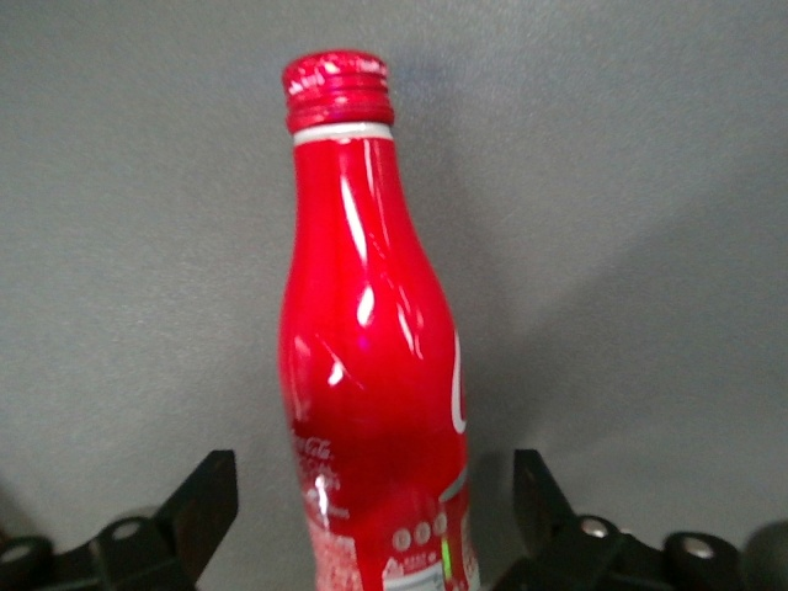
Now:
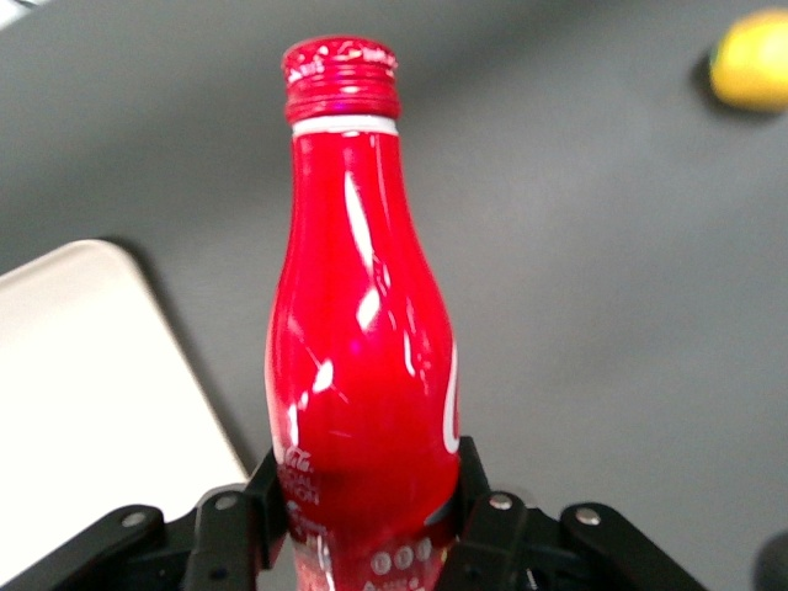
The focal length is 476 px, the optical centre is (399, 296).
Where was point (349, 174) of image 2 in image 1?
moved
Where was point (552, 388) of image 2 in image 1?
[621, 200]
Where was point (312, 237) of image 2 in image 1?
moved
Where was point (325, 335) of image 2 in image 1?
moved
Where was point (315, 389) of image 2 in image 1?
moved
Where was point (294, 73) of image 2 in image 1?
moved
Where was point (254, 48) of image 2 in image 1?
out of view
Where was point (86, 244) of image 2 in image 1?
out of view
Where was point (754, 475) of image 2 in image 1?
out of view
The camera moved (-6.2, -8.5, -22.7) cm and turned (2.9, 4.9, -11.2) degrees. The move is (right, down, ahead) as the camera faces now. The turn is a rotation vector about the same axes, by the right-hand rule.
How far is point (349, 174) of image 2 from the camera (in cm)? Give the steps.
Match in image 1: it moved, so can't triangulate
Estimated depth ≈ 10.7 cm
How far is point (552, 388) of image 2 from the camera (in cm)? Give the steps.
Match in image 1: (621, 200)
Lens distortion: small
Without the rotation = (621, 200) rotated by (-2.9, -4.9, 11.2) degrees = (584, 267)
Shift in y = 267 - 388 = -121 px
Pixels from centre = 267 - 296 = -29 px
Depth = (focal length × move down - pixels from centre × move ahead) / shift = (476 × (-8.5) - (-29) × (-22.7)) / (-121) = (-4046 - 658.3) / (-121) = -4704.3 / (-121) = 38.9 cm
